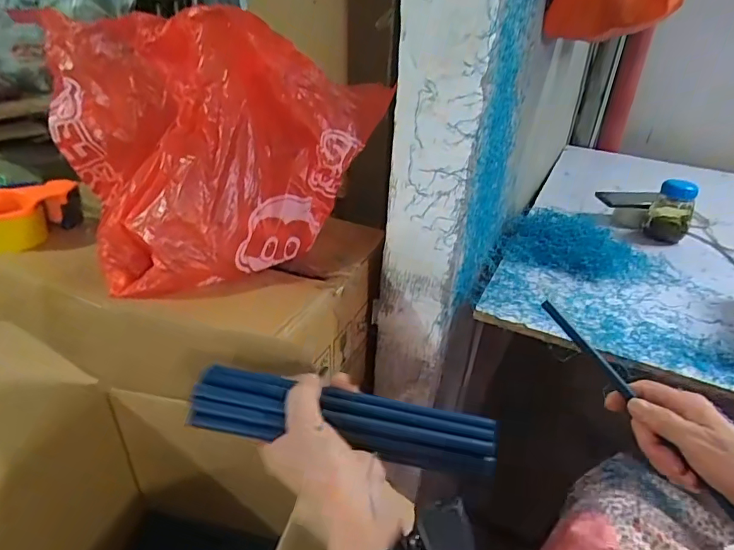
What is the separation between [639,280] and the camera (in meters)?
0.80

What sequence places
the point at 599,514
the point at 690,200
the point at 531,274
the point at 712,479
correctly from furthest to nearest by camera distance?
the point at 690,200
the point at 531,274
the point at 599,514
the point at 712,479

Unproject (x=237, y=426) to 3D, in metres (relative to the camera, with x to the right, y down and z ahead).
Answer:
(-0.095, 0.112, 0.356)

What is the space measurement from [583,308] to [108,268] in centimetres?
64.8

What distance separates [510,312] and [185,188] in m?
0.47

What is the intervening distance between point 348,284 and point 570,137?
4.042 ft

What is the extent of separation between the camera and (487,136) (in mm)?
588

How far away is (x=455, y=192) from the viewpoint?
606mm

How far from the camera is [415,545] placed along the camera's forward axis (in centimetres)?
30.9

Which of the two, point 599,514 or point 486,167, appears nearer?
point 599,514

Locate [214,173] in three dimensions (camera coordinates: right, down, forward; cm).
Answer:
(-17.7, -11.9, 56.1)

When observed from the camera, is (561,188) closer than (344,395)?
No

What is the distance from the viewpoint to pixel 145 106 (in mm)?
615

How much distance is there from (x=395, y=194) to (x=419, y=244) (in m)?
0.08

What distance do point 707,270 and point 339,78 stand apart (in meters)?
0.78

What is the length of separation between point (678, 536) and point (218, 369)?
0.55 metres

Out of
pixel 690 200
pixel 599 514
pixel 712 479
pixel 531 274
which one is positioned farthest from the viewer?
pixel 690 200

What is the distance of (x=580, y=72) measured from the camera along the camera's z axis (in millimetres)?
1253

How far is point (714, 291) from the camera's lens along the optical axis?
2.563 feet

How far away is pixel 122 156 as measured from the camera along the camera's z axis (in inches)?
24.85

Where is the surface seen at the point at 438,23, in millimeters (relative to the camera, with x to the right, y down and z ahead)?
(78, -273, 514)

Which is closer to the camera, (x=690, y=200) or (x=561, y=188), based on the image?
(x=690, y=200)

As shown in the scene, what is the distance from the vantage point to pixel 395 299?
724 mm
